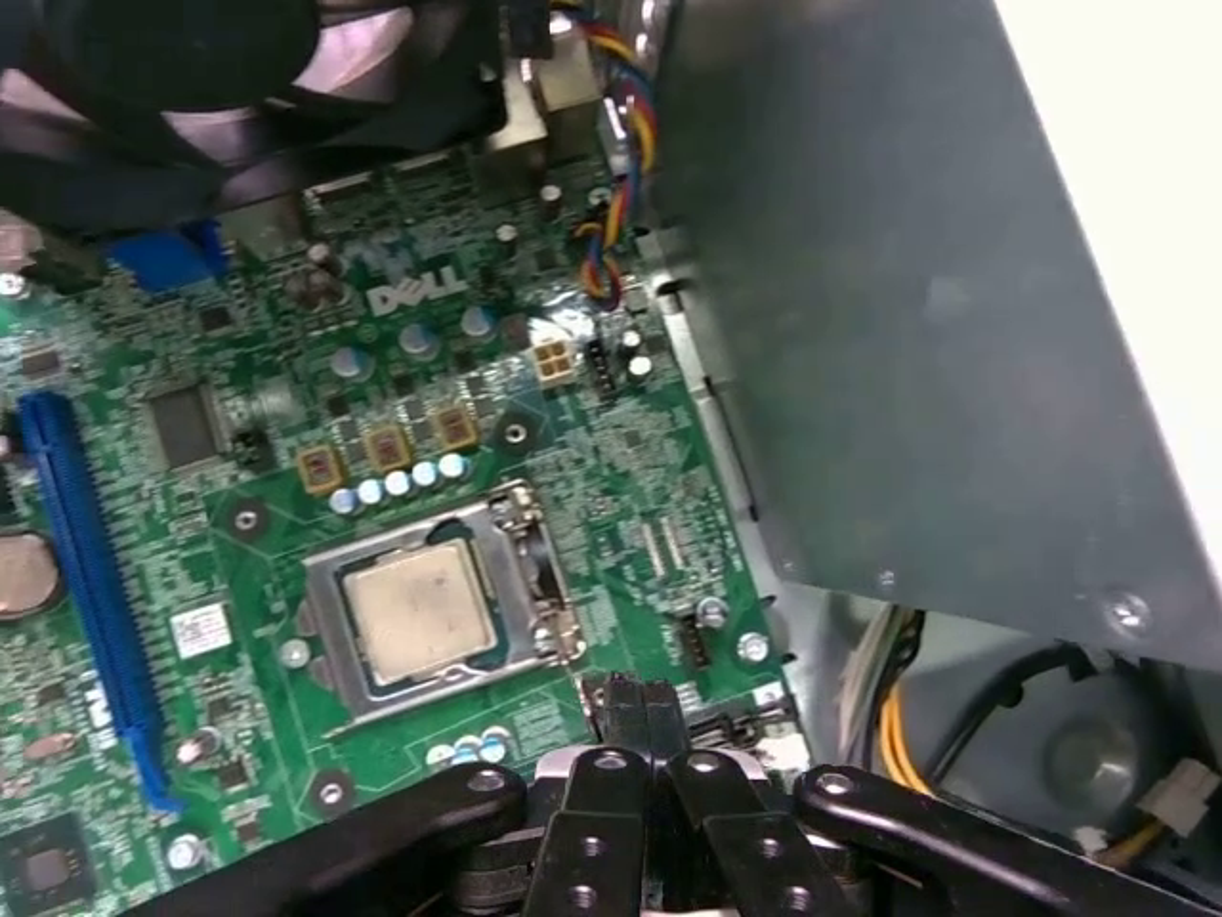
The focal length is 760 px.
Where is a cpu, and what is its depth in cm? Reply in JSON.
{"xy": [411, 612], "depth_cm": 19.7}
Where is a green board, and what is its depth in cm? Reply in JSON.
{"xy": [231, 480], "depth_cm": 20.1}
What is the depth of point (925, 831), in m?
0.092
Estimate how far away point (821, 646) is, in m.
0.220
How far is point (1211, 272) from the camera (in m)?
0.072
